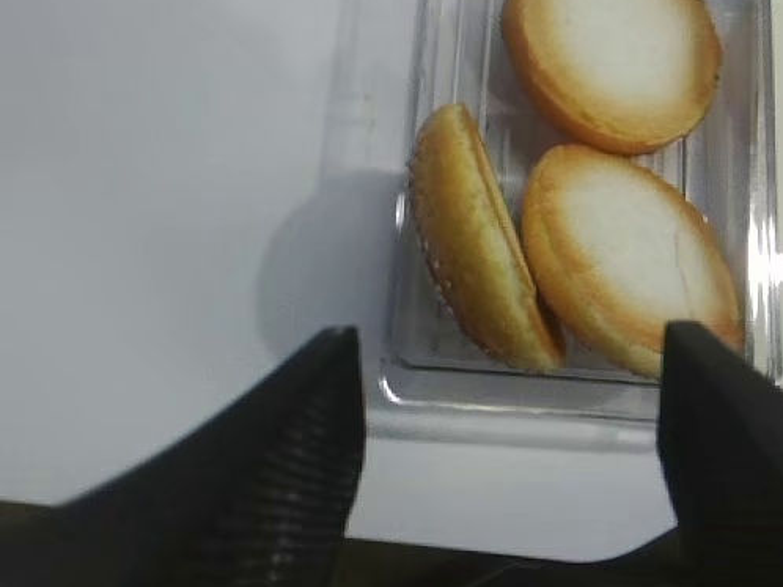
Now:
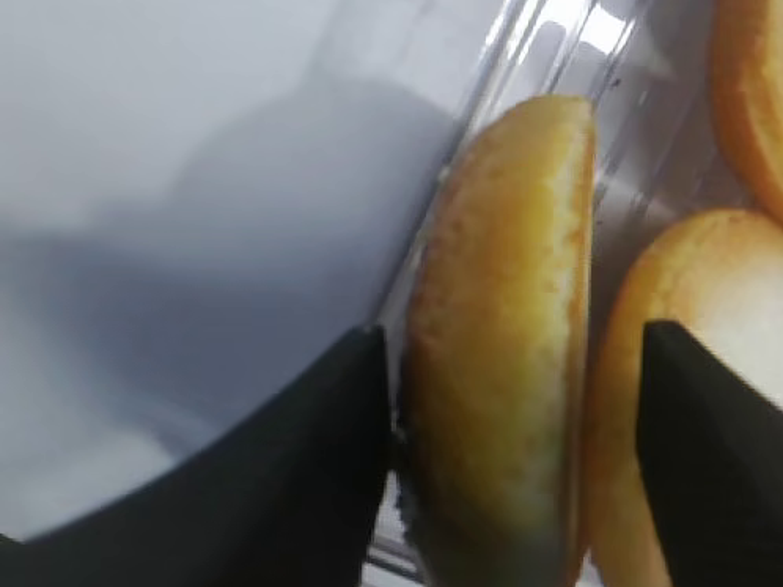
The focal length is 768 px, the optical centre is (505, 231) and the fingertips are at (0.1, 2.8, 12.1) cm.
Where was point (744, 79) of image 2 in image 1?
[533, 76]
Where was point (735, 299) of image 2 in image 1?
[581, 181]
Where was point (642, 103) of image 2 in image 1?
[508, 132]
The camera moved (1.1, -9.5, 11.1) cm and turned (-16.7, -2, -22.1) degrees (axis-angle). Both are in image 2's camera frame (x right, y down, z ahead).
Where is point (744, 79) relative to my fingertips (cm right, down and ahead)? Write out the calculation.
Match in image 1: (533, 76)
Lens distortion: small
Without the rotation = (533, 76) rotated by (16.7, 2, 22.1) degrees = (672, -143)
Disparity in y = -143 - 79 = -222 px
Pixels from centre = -143 - 231 = -374 px
Depth = (focal length * move down - pixels from centre * move ahead) / disparity = (768 * (-9.5) - (-374) * 11.1) / (-222) = (-7296 - (-4151.4)) / (-222) = -3144.6 / (-222) = 14.2 cm
Right of the camera = (x - centre x) * depth / focal length = (744 - 505) * 14.2 / 768 = 4.4 cm
Down from the camera = (y - centre y) * depth / focal length = (79 - 231) * 14.2 / 768 = -2.8 cm
Offset = (right, down, depth) - fingertips = (4.4, -2.8, 14.2) - (0.1, 2.8, 12.1) = (4.3, -5.6, 2.1) cm
Would closing now pinch that exact spot? no
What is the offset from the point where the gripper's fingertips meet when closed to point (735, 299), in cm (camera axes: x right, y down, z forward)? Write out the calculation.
Match in image 1: (581, 181)
Lens distortion: small
Without the rotation = (581, 181) rotated by (16.7, 2, 22.1) degrees = (672, -9)
Disparity in y = -9 - 299 = -308 px
Pixels from centre = -9 - 231 = -240 px
Depth = (focal length * move down - pixels from centre * move ahead) / disparity = (768 * (-9.5) - (-240) * 11.1) / (-308) = (-7296 - (-2664)) / (-308) = -4632 / (-308) = 15.0 cm
Right of the camera = (x - centre x) * depth / focal length = (735 - 505) * 15.0 / 768 = 4.5 cm
Down from the camera = (y - centre y) * depth / focal length = (299 - 231) * 15.0 / 768 = 1.3 cm
Offset = (right, down, depth) - fingertips = (4.5, 1.3, 15.0) - (0.1, 2.8, 12.1) = (4.4, -1.5, 2.9) cm
Would closing now pinch that exact spot? no
